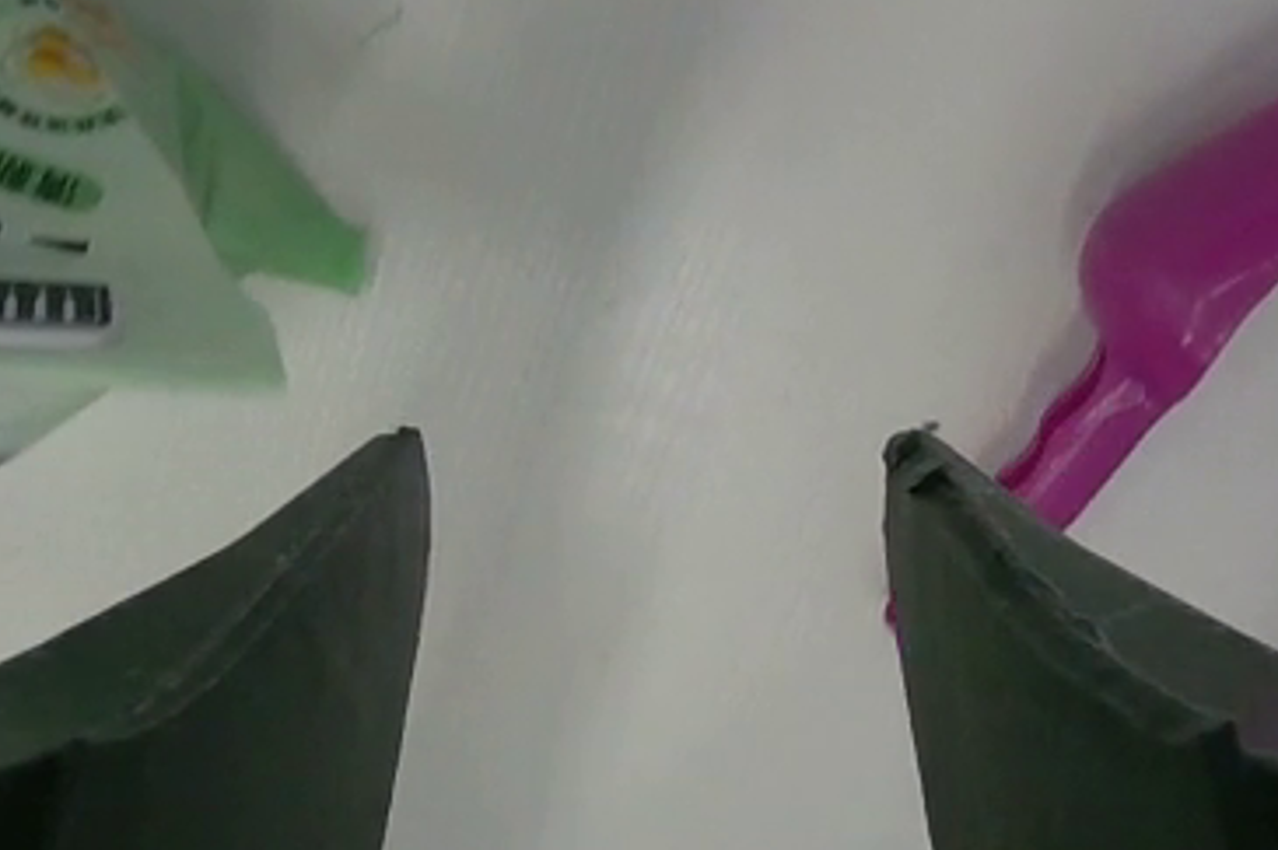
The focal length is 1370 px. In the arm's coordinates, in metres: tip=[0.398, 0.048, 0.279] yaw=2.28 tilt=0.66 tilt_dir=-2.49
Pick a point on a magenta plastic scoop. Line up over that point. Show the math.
Magenta plastic scoop: pixel (1188, 250)
Where the gripper would land: (614, 159)
Gap right in the picture ≈ 0.157 m
Gap up in the picture ≈ -0.019 m
Picture right, in the arm's axes = (cos(yaw), sin(yaw)) = (cos(2.28), sin(2.28)) = (-0.651, 0.759)
Picture up, in the arm's axes = (-sin(yaw), cos(yaw)) = (-0.759, -0.651)
Move = gap right × picture right + gap up × picture up = 0.157 × (-0.651, 0.759) + (-0.019) × (-0.759, -0.651) = (-0.088, 0.132) m
Goal = tip + move = (0.398, 0.048) + (-0.088, 0.132) = (0.310, 0.180) m
Distance to move = √((-0.088)² + 0.132²) = 0.159 m
Lined up to begin with (within 0.02 m)? 0.159 ≥ 0.02, so no
